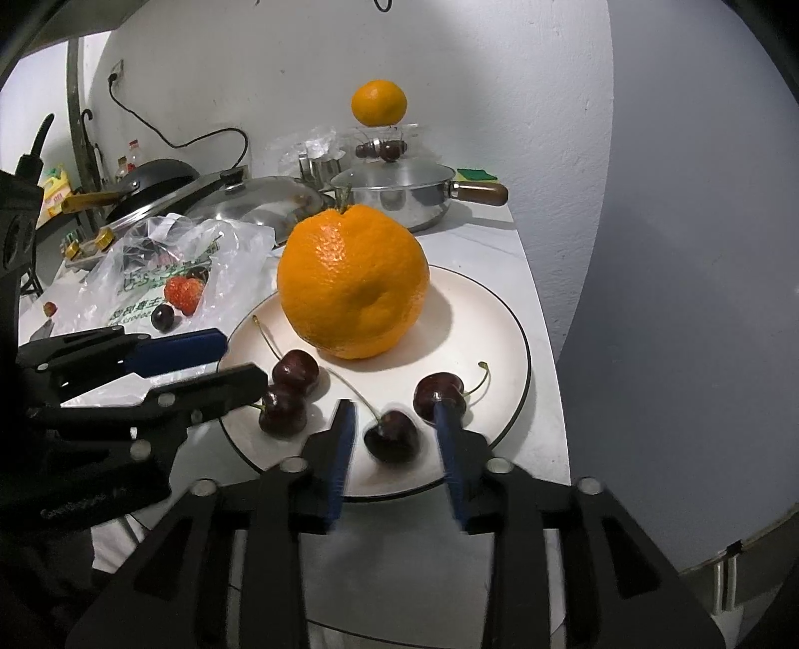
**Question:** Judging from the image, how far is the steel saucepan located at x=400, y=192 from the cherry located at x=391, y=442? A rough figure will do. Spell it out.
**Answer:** two hundred seventy-five millimetres

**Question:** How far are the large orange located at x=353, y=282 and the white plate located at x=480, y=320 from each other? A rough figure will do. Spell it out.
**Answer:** ninety-four millimetres

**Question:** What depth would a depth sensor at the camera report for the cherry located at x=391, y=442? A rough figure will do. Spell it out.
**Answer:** one hundred twenty-six millimetres

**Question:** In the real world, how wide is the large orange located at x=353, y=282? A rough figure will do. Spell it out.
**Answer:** eighty-eight millimetres

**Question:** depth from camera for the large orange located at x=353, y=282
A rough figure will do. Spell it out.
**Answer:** one hundred forty-eight millimetres

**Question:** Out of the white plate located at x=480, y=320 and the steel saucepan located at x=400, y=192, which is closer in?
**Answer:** the white plate

